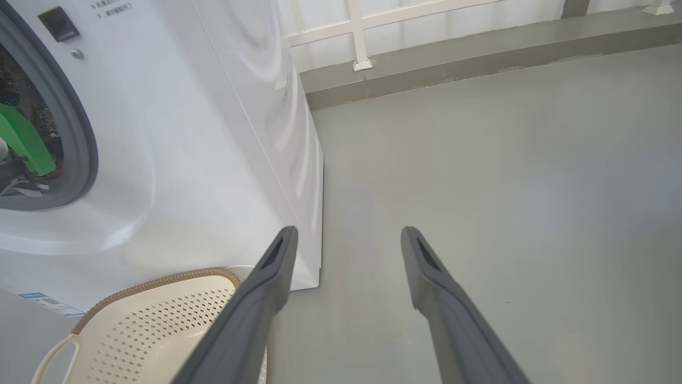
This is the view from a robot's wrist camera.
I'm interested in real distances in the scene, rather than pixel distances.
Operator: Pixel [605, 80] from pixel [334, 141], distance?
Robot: roughly 88.9 cm
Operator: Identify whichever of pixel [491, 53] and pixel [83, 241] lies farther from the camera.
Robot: pixel [491, 53]
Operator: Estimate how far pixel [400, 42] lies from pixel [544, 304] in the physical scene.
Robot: roughly 115.1 cm
